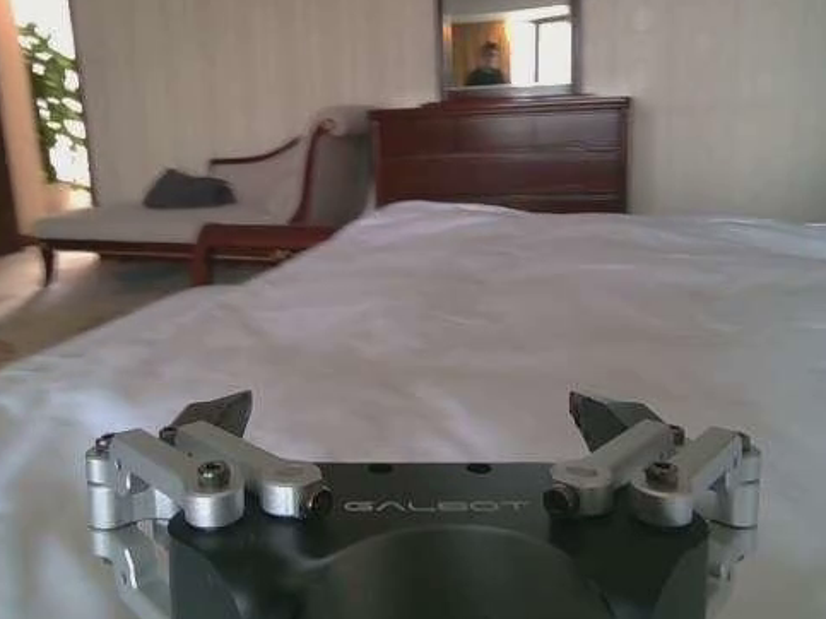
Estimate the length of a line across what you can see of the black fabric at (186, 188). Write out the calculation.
Real size ≈ 44.5 cm
Opposite edges: (149, 188), (230, 188)
Size in pixels = 230 - 149 = 81 px
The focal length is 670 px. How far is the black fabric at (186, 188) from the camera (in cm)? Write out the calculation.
Distance from the camera = focal length * real size / size in pixels = 670 * 44.5 / 81 = 368.1 cm
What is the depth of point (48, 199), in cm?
495.3
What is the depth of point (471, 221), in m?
1.358
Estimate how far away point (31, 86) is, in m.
4.803
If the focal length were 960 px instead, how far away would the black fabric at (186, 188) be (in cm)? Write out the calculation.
Distance from the camera = focal length * real size / size in pixels = 960 * 44.5 / 81 = 527.4 cm
